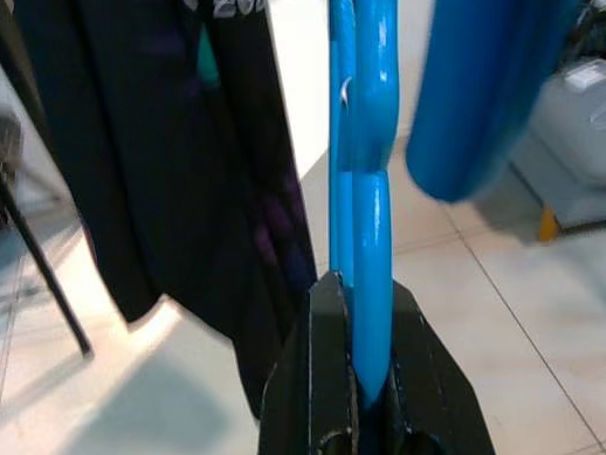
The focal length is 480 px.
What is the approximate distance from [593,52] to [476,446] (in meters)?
1.21

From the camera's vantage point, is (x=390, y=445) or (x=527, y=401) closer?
(x=390, y=445)

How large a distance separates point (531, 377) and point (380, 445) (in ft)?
3.30

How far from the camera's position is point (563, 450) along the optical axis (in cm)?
84.7

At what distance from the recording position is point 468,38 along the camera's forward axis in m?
0.06

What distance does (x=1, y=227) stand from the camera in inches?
32.57

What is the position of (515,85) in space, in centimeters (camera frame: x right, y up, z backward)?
(2.9, 2.0, -6.4)

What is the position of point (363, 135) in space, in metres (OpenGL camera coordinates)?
(0.009, 0.014, -0.072)

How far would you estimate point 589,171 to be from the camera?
35.33 inches

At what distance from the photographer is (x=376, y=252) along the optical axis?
2.76 inches

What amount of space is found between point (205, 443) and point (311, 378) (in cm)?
92.1

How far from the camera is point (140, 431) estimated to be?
90.1 centimetres

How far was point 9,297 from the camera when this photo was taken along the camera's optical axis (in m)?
1.10

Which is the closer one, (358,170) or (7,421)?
(358,170)

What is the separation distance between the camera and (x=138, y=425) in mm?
908

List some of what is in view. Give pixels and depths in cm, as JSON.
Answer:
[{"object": "blue bar", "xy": [364, 180], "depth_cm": 7.3}]

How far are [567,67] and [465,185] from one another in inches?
44.09
